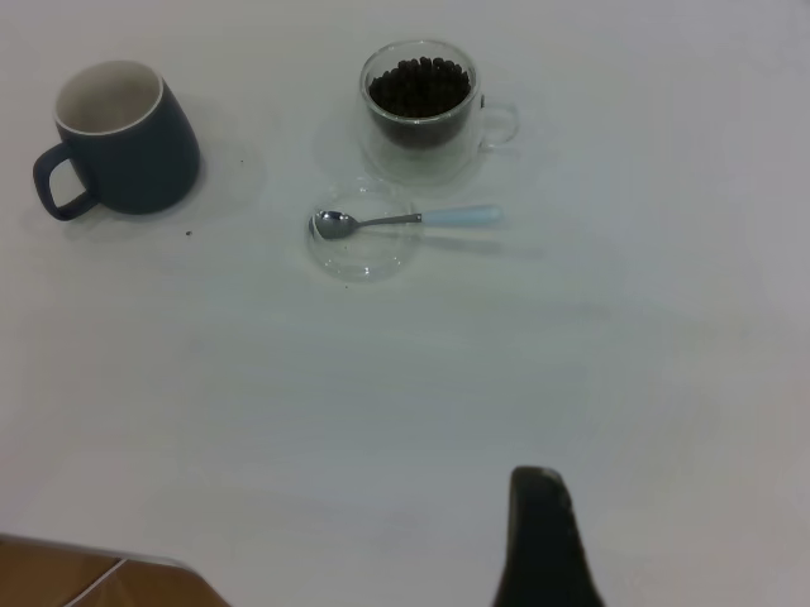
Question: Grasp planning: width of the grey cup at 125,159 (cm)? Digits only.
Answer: 9.6

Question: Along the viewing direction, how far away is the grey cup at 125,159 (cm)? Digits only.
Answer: 54.8

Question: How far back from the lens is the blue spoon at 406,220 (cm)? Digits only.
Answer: 58.6

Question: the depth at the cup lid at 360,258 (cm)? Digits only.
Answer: 57.1

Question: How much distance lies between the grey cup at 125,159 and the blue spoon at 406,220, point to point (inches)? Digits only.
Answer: 8.1

